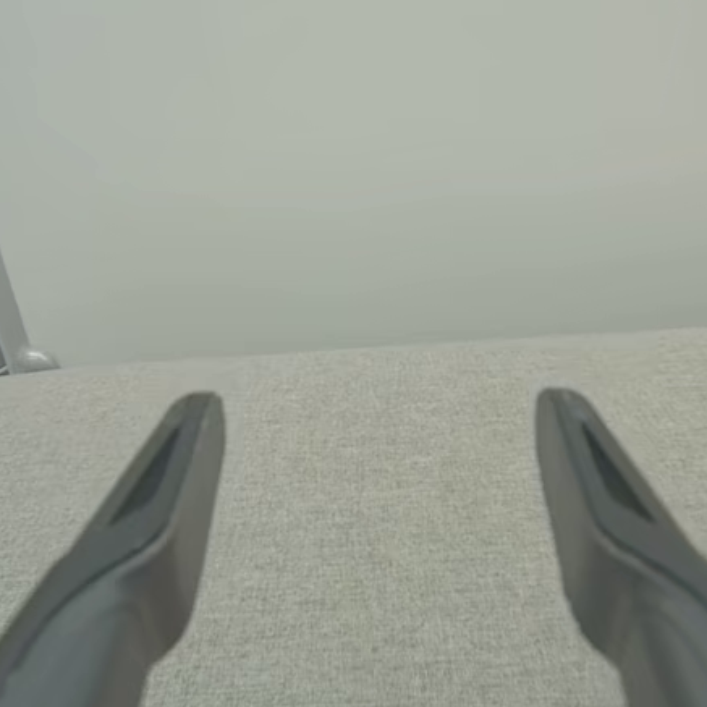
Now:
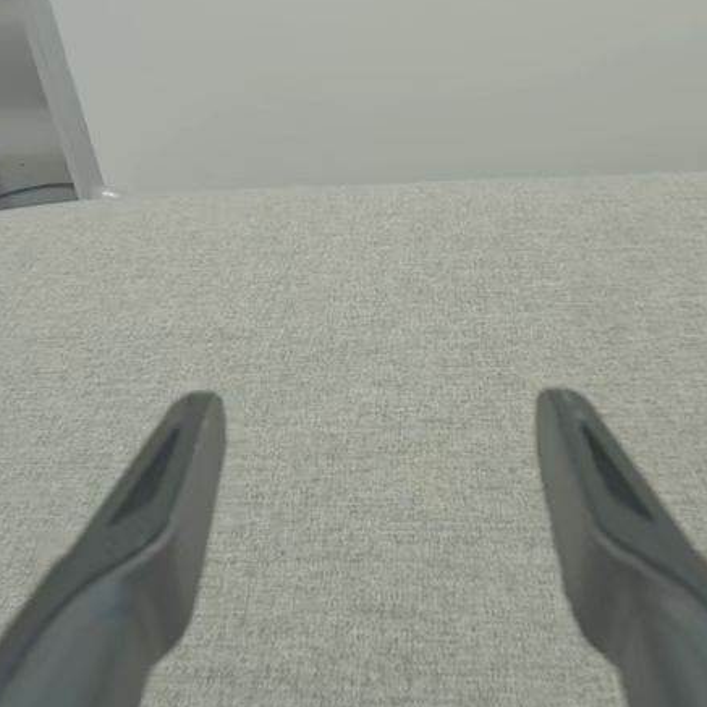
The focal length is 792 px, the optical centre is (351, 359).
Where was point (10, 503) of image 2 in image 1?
out of view
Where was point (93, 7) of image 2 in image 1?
[19, 186]
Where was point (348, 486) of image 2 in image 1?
[232, 672]
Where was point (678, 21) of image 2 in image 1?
[550, 193]
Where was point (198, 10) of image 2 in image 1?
[118, 189]
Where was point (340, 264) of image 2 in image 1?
[238, 445]
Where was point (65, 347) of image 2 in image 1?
out of view
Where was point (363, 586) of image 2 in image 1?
out of view
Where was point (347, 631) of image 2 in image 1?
out of view
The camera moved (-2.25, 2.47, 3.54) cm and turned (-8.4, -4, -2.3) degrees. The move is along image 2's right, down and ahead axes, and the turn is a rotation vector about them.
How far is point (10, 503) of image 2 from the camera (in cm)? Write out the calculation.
Same point in image 1: out of view, so can't triangulate
Estimated depth ≈ 24.4 cm
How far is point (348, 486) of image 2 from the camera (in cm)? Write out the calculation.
Same point in image 1: (232, 672)
Lens distortion: small
With the camera's turn undone = (232, 672) rotated by (8.4, 4, 2.3) degrees = (283, 539)
Disparity in x = 283 - 348 = -65 px
Pixels from centre = 283 - 351 = -68 px
Depth = (focal length · move right - pixels from centre · move ahead) / disparity = (792 · (-2.25) - (-68) · 3.54) / (-65) = (-1782 - (-240.72)) / (-65) = -1541.28 / (-65) = 23.7 cm
